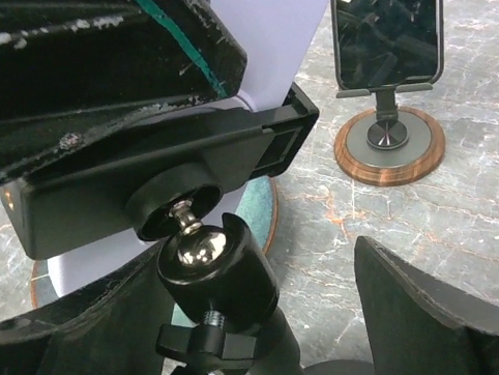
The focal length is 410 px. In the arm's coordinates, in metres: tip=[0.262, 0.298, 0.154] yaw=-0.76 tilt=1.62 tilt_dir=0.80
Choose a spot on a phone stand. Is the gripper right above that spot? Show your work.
Phone stand: at (389, 145)
Spot straight below the gripper: (268, 247)
Error right in the image ≈ 0.073 m
Error up in the image ≈ 0.173 m
Image right, in the arm's axes = (cos(yaw), sin(yaw)) = (cos(-0.76), sin(-0.76)) = (0.725, -0.689)
Image up, in the arm's axes = (-sin(yaw), cos(yaw)) = (0.689, 0.725)
Move = error right × image right + error up × image up = 0.073 × (0.725, -0.689) + 0.173 × (0.689, 0.725) = (0.172, 0.075) m
New position = tip + move = (0.262, 0.298) + (0.172, 0.075) = (0.434, 0.373) m
Length of the move = √(0.172² + 0.075²) = 0.188 m
Lined up (within 0.02 m)? 0.188 ≥ 0.02, so no
